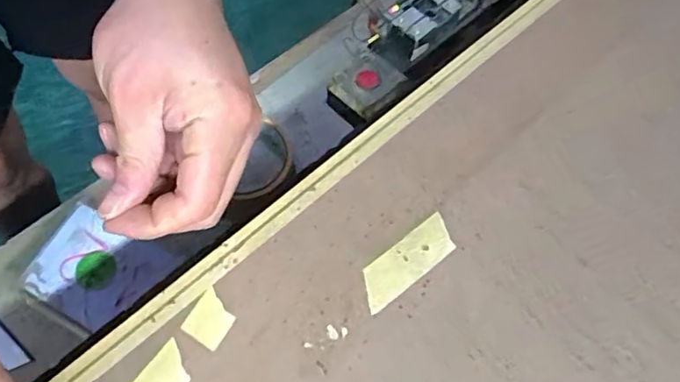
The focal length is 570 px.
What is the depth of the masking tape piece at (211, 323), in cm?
27.3
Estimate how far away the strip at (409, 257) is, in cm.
28.4
